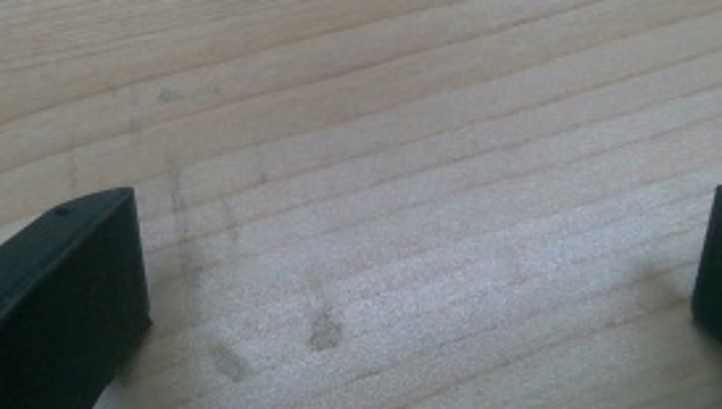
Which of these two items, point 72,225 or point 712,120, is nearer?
point 72,225

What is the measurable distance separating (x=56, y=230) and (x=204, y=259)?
0.039 m

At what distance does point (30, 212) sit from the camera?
0.379 feet

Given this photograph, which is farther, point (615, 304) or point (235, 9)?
point (235, 9)

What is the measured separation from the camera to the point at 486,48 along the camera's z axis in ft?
0.426

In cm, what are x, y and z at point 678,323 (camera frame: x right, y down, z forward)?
(5.9, 2.2, 10.7)

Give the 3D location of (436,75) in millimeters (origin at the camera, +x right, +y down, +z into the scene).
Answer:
(17, -29, 127)

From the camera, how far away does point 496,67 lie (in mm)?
128

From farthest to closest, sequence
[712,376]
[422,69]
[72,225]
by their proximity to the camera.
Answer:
[422,69], [712,376], [72,225]

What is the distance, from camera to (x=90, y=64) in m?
0.129

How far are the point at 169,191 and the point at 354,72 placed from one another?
4.8 cm

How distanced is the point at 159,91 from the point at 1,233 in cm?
4.3

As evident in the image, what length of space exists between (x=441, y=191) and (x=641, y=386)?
5.0cm

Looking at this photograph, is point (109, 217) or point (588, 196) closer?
point (109, 217)

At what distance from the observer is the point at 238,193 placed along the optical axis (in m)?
0.117

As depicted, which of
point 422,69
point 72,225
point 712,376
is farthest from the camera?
point 422,69

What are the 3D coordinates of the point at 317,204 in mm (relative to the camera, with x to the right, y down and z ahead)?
(-9, 0, 116)

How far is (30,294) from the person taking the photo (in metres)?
0.064

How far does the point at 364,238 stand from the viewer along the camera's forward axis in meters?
0.113

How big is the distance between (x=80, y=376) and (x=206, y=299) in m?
0.036

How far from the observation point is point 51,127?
12.3 centimetres

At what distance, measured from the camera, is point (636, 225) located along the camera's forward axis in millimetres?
114
